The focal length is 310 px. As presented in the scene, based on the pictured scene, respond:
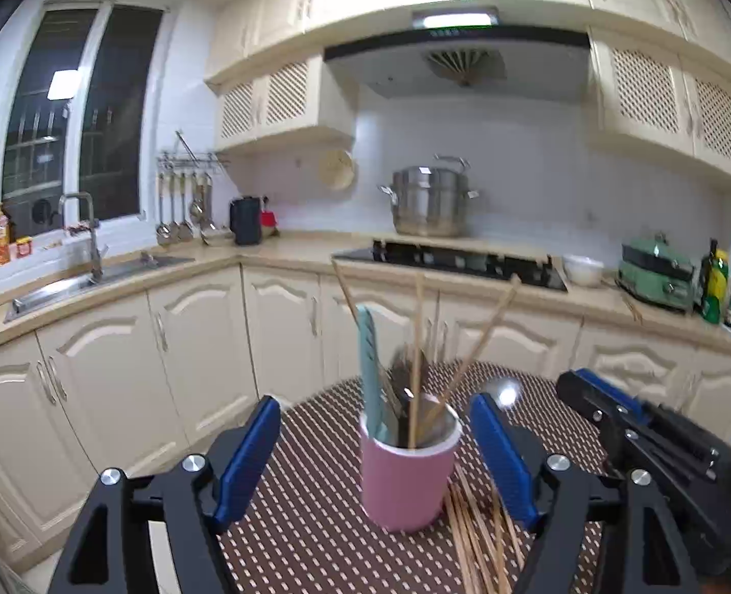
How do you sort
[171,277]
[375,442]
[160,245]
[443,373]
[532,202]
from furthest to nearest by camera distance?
[160,245] → [532,202] → [171,277] → [443,373] → [375,442]

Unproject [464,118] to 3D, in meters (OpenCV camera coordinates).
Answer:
(0.421, -0.780, 1.158)

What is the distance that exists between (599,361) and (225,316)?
1265 millimetres

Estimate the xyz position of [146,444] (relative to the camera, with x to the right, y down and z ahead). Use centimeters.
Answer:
(-79.9, 51.4, 83.9)

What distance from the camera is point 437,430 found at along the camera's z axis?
241mm

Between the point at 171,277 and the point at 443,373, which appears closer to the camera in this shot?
the point at 443,373

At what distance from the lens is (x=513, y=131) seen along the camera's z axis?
107.5 cm

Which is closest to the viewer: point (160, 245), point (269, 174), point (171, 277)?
point (171, 277)

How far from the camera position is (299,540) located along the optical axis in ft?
0.690

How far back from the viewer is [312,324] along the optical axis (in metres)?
1.064

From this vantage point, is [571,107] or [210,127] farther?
[210,127]

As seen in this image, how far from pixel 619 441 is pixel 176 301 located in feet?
3.716

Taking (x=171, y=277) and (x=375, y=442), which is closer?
(x=375, y=442)

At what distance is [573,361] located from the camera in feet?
2.238

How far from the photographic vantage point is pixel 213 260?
3.463 ft

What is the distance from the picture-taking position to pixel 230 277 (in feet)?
3.739

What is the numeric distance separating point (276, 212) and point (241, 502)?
6.030 feet

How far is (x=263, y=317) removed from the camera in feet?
3.881

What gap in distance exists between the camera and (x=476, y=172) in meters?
1.203

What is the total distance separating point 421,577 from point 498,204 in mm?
1292

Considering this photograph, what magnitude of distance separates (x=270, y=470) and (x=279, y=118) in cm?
140.7

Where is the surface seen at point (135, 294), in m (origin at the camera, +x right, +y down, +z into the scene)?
(-0.717, -0.022, 0.790)

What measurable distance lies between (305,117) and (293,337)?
917mm
